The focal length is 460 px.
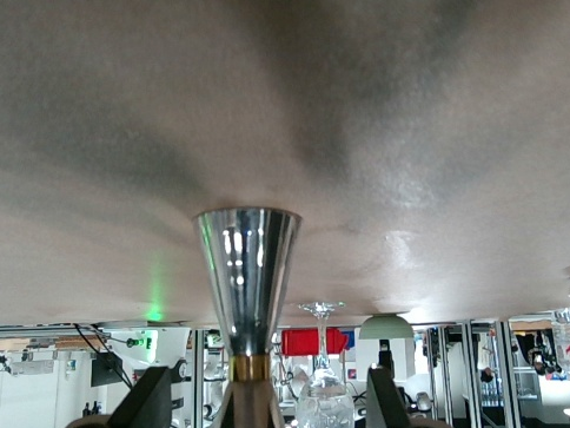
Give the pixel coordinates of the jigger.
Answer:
(249, 284)

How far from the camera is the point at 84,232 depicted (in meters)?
0.183

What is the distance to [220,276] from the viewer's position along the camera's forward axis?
0.160 m

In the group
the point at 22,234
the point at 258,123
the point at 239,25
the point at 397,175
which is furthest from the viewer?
the point at 22,234

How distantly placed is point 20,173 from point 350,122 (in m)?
0.085

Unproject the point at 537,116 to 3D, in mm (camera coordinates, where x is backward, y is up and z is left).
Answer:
(-94, 20, -52)

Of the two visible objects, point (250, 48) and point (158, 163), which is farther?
point (158, 163)

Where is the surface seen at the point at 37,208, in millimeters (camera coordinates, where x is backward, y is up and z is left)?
(-147, 2, 79)

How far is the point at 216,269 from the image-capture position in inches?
6.34

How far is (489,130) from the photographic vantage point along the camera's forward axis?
9.9cm

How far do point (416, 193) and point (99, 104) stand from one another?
96mm

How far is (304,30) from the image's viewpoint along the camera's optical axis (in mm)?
67

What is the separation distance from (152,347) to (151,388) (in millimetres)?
1055

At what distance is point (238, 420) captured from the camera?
147mm

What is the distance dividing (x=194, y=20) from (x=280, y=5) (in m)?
0.012

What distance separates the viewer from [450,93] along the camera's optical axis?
8.5 centimetres

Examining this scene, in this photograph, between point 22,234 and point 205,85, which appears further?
point 22,234

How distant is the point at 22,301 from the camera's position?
1.494ft
